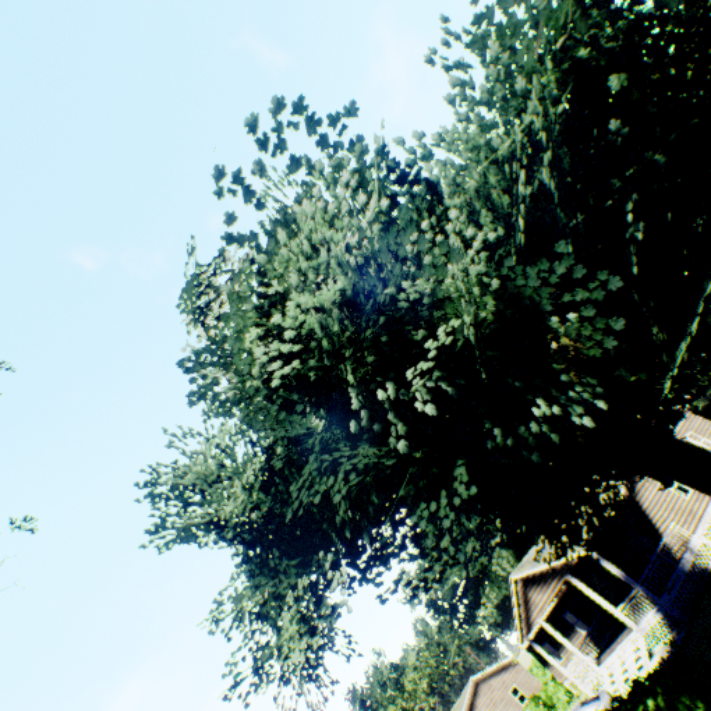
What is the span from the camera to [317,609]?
7461 millimetres

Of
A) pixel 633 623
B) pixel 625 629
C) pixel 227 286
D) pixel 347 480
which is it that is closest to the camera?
pixel 227 286

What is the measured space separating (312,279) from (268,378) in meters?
2.08

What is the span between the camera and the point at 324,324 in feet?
17.5

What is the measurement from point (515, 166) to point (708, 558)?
26.0 m

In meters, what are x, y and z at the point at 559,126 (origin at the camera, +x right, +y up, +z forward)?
(2.61, 2.94, 5.83)

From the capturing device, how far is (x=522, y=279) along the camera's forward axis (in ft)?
16.3

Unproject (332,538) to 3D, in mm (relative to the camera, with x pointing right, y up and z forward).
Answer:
(-460, -3531, 8514)

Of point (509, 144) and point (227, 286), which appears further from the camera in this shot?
point (509, 144)

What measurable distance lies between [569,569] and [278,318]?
23.8 metres

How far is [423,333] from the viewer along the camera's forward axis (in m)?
5.35

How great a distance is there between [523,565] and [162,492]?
2245 centimetres

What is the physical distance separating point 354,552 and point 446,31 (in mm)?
8435

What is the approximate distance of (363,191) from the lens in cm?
824

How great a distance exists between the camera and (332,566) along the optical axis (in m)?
8.78

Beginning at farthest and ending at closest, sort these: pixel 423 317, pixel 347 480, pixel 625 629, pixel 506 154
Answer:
pixel 625 629
pixel 347 480
pixel 506 154
pixel 423 317

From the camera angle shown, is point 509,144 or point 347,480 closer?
point 509,144

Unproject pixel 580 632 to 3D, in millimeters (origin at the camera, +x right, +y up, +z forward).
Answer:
(15505, -19143, 30712)

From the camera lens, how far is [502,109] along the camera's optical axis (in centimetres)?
592

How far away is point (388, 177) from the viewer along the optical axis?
8001mm

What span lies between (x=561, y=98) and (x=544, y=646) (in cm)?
4005

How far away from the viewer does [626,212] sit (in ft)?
21.3

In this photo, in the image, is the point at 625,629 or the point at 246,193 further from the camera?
the point at 625,629
